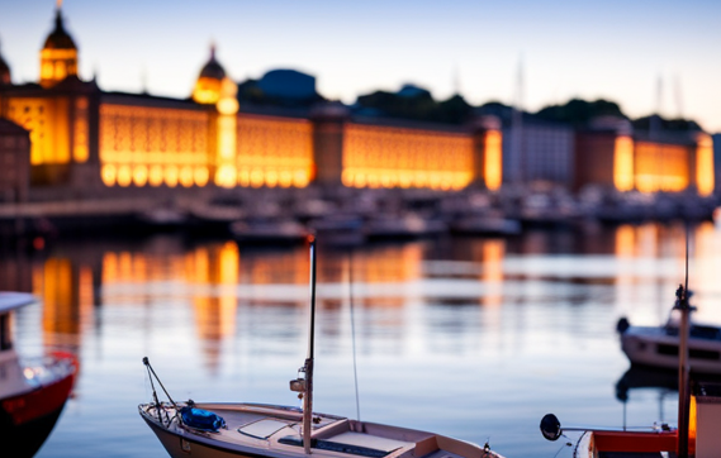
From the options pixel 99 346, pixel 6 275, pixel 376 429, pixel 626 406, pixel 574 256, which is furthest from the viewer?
pixel 574 256

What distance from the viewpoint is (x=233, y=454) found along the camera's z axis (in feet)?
43.6

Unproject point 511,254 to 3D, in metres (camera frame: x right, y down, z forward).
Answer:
(9.35, 1.61, 73.80)

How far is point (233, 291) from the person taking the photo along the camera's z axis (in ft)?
152

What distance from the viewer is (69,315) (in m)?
36.8

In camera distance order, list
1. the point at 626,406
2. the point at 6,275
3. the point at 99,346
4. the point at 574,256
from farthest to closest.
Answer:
the point at 574,256 > the point at 6,275 > the point at 99,346 > the point at 626,406

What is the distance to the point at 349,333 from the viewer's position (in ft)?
107

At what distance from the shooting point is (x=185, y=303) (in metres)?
41.7

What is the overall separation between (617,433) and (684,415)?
113 inches

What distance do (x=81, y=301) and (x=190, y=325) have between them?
7.70 m

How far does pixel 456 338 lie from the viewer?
32438mm

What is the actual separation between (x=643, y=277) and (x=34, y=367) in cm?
4166

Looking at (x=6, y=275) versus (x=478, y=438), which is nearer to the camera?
(x=478, y=438)

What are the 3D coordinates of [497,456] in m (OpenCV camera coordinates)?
(1.44, 2.40, 12.54)

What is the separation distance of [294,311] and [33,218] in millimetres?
43939

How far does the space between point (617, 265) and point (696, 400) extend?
5401 centimetres

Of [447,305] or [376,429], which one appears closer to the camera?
[376,429]

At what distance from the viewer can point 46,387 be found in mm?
17102

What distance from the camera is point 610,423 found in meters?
20.3

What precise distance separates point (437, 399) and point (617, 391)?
3.90 metres

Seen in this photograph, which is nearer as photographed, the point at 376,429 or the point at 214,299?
the point at 376,429

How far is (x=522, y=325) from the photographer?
35.6m

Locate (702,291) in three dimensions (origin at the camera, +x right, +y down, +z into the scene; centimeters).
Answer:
(1368, 251, 4763)
